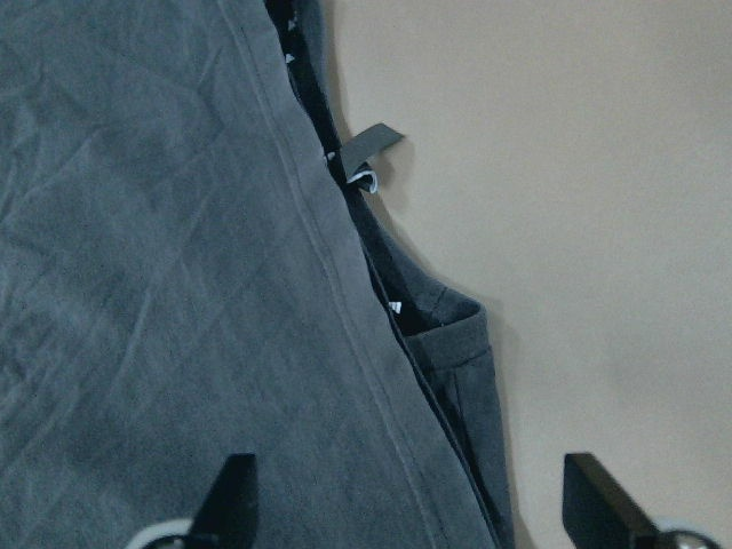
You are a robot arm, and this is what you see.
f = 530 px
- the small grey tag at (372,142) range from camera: 9.7 in
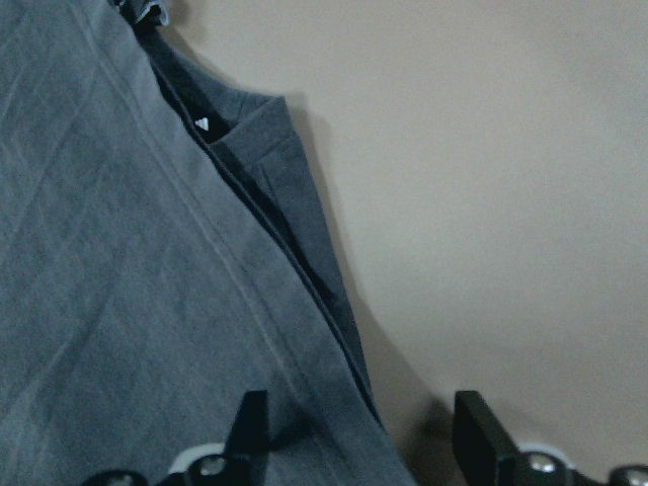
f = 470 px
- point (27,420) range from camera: 7.6 in
